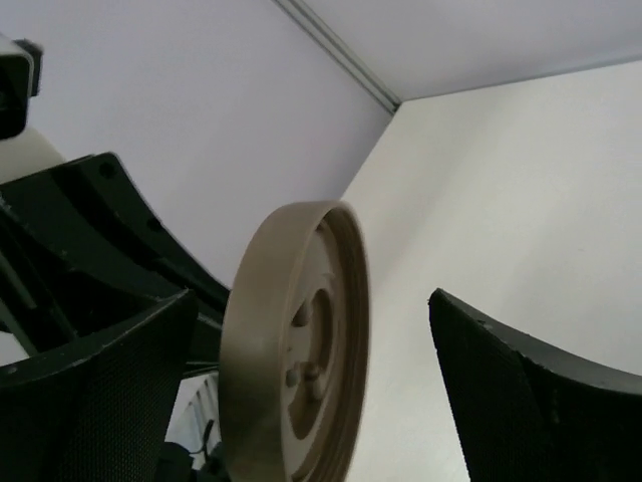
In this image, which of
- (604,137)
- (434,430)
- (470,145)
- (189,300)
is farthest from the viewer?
(470,145)

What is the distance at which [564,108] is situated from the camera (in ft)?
1.564

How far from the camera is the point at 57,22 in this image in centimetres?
62.5

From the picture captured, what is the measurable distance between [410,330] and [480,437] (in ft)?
1.265

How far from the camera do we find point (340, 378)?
17.4cm

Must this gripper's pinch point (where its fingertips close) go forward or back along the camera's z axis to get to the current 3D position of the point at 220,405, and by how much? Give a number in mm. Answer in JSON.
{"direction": "back", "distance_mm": 43}

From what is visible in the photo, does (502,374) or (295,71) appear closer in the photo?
(502,374)

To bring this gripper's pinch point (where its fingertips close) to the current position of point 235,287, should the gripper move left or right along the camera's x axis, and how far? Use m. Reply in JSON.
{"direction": "left", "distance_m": 0.021}

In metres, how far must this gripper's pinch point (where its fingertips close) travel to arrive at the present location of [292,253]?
0.041

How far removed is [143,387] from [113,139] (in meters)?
0.703

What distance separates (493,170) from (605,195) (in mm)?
156

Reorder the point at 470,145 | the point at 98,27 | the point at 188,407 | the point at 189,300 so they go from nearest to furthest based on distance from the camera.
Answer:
1. the point at 189,300
2. the point at 470,145
3. the point at 98,27
4. the point at 188,407

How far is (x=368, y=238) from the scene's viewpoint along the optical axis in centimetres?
66.1

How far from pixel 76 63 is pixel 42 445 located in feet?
2.487

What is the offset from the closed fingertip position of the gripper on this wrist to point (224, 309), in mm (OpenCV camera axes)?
(-38, 8, 19)

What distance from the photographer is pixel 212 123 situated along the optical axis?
750 millimetres

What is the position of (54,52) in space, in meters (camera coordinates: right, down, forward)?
(-0.433, -0.311, 0.632)

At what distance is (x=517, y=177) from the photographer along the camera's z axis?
478 mm

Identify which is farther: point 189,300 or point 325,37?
point 325,37

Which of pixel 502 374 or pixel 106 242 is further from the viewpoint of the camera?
pixel 106 242

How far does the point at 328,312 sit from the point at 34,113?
0.716 metres

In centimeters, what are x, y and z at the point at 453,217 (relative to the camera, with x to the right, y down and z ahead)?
(17.9, -3.6, 52.8)

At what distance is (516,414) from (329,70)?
836 mm

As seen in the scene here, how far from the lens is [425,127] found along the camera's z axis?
2.335 feet

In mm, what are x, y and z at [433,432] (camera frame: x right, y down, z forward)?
(112, 185, 385)

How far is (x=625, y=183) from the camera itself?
36.9 cm

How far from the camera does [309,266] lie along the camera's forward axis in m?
0.141
